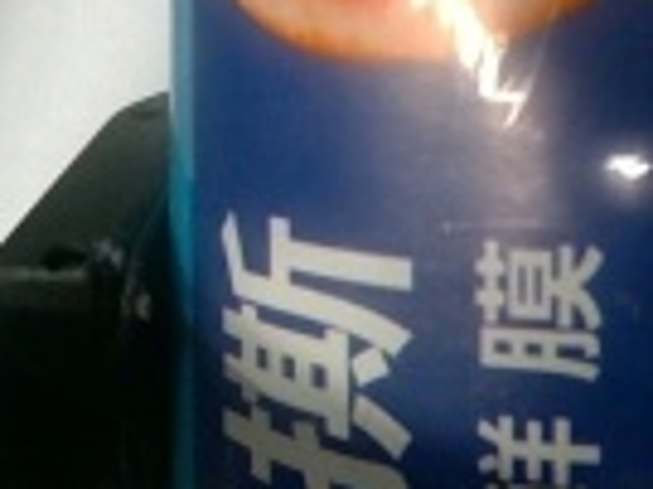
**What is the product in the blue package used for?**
Wrapping food to keep it fresh

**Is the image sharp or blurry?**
Blurry

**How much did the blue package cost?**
I can't tell the price of the blue package from the photo.

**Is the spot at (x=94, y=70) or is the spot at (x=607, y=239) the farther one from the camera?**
the spot at (x=94, y=70)

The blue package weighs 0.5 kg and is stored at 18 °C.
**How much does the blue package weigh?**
The blue package weighs 0.5 kg.

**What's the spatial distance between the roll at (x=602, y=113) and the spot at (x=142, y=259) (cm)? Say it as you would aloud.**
four centimetres

